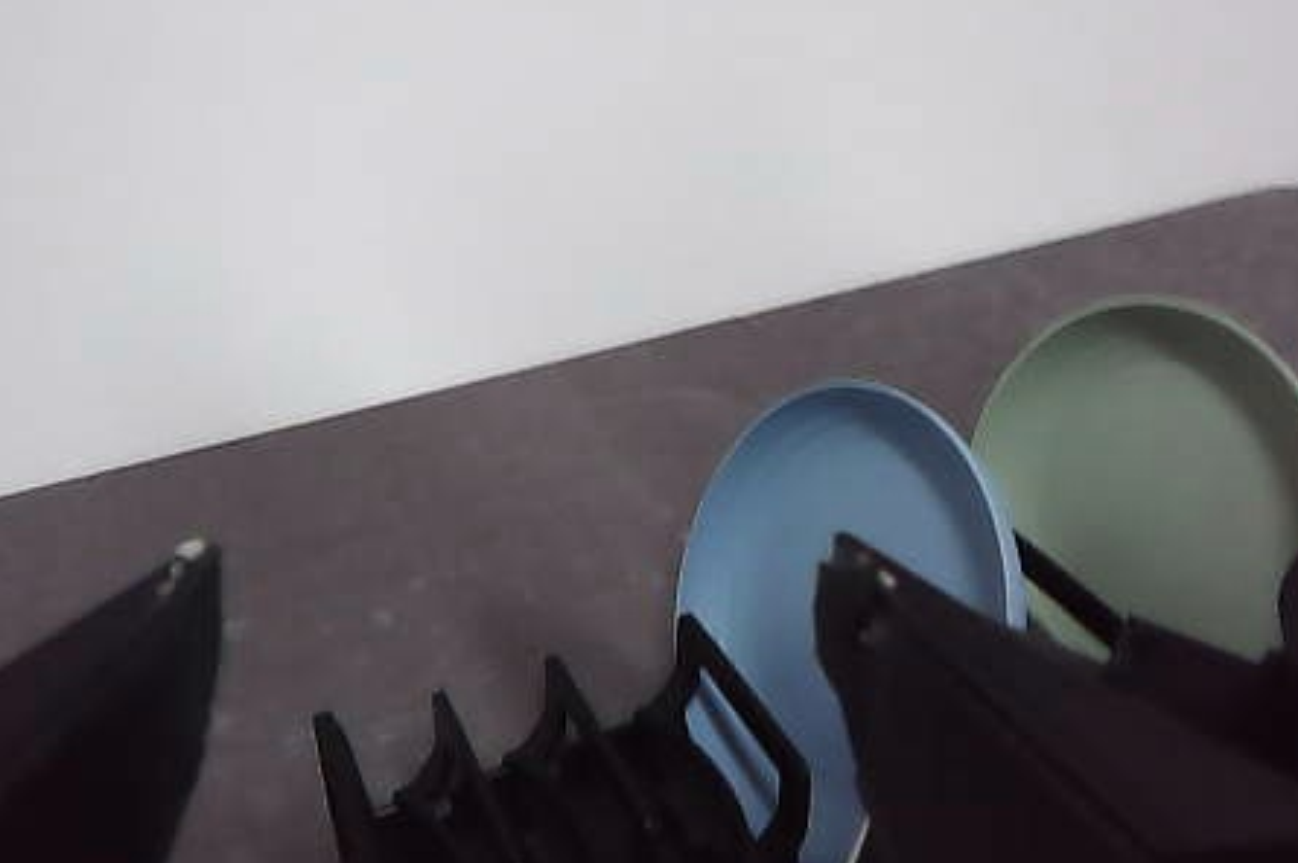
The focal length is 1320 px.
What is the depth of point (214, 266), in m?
0.87
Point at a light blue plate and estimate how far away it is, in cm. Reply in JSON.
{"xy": [856, 459], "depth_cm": 58.2}
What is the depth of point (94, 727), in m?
0.10
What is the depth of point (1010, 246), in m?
1.06
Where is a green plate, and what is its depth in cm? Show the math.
Pixel: (1153, 444)
Edges: (1095, 590), (1236, 322)
Apparent span = sqrt((1236 - 1095)^2 + (590 - 322)^2) = 303 px
Physical span: about 13.9 cm
Distance = focal length * physical span / apparent span = 1320 * 13.9 / 303 = 60.6 cm
